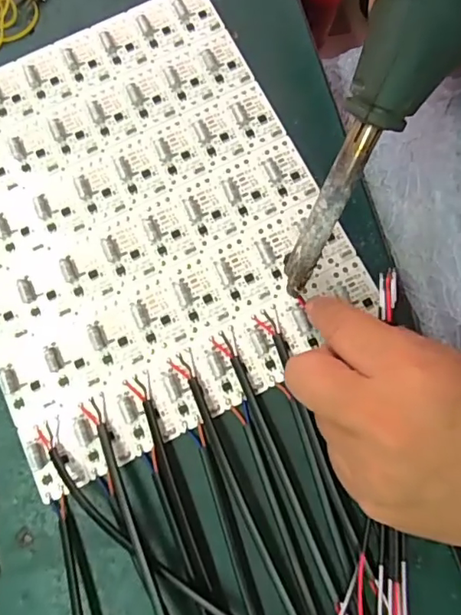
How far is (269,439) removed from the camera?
284mm

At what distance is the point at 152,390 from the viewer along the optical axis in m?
0.279

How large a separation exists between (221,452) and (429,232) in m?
0.158

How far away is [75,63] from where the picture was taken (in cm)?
27.8

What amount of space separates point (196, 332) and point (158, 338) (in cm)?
2.0

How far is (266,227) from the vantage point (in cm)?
28.4

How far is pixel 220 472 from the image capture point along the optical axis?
281 millimetres

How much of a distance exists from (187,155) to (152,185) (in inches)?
1.06

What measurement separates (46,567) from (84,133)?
0.745 feet

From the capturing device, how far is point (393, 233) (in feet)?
0.970

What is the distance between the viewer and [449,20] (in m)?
0.177

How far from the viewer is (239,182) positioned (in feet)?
0.933

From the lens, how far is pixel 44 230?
0.911 feet

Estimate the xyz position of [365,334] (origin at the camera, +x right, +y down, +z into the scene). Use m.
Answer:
(0.056, 0.006, 0.228)

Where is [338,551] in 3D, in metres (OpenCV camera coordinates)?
(0.049, 0.109, 0.281)

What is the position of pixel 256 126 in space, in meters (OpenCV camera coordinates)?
(0.014, -0.112, 0.286)
